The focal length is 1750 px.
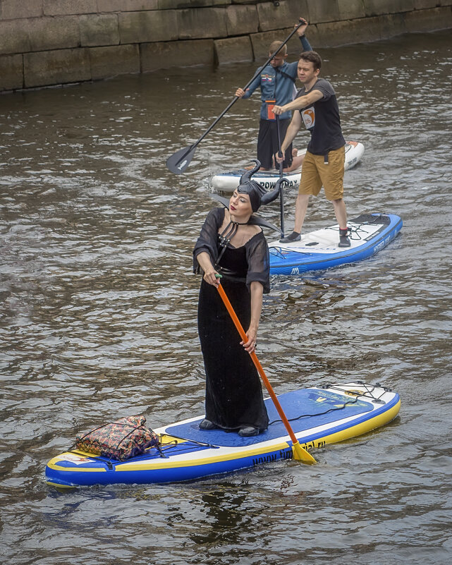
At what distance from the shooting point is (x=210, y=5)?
35.5 meters

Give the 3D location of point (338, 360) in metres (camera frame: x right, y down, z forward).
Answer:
(0.86, 0.60, 13.41)

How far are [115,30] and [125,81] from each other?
1089 mm

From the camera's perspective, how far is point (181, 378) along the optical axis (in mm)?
12852

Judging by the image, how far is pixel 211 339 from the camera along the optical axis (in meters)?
10.6

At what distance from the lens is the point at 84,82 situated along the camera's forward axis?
3316cm

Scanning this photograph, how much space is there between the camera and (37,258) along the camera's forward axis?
1762 cm

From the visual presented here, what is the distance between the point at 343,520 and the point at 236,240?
179cm

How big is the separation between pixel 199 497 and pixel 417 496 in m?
1.25

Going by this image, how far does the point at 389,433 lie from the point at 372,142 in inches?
558

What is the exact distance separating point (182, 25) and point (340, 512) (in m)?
26.2

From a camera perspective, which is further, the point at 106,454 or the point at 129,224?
the point at 129,224

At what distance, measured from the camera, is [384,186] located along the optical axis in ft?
71.6

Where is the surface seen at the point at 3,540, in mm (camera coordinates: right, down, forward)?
(-1176, 1362, 9258)

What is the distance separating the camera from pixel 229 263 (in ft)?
34.0

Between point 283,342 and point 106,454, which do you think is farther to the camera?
point 283,342

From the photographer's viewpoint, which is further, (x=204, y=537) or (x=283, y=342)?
(x=283, y=342)

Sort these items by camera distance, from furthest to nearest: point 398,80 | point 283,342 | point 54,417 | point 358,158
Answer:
point 398,80
point 358,158
point 283,342
point 54,417

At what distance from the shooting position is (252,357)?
10273 mm

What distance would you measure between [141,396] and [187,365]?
1.00 meters

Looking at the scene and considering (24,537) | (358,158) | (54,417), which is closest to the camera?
(24,537)

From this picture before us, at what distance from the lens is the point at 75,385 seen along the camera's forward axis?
41.4 ft

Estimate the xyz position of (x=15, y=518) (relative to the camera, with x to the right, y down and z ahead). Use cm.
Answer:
(-115, 129, 959)
